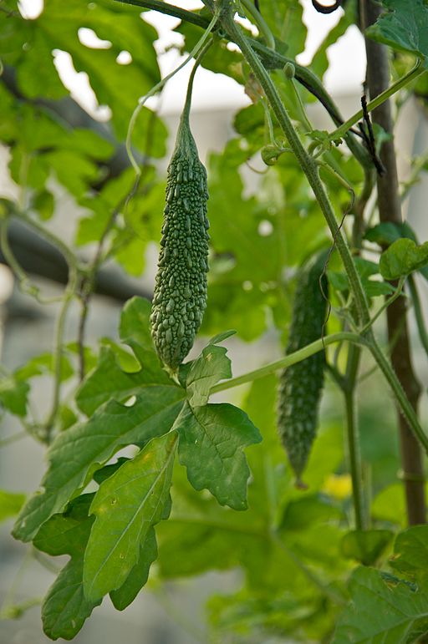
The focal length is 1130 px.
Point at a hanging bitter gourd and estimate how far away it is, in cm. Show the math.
Location: (180, 251)
Edges: (173, 369), (193, 71)
Size in the image = √((193 − 173)² + (369 − 71)²) = 299 px
Physical size ≈ 17.3 cm
Distance = focal length × physical size / size in the image = 1130 × 17.3 / 299 = 65.4 cm
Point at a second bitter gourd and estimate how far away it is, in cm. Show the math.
Location: (304, 371)
Edges: (298, 484), (319, 254)
Size in the image = √((319 − 298)² + (484 − 254)²) = 231 px
Physical size ≈ 17.7 cm
Distance = focal length × physical size / size in the image = 1130 × 17.7 / 231 = 86.6 cm
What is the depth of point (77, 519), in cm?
70.1
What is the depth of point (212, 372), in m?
0.651
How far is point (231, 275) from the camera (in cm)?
114.7
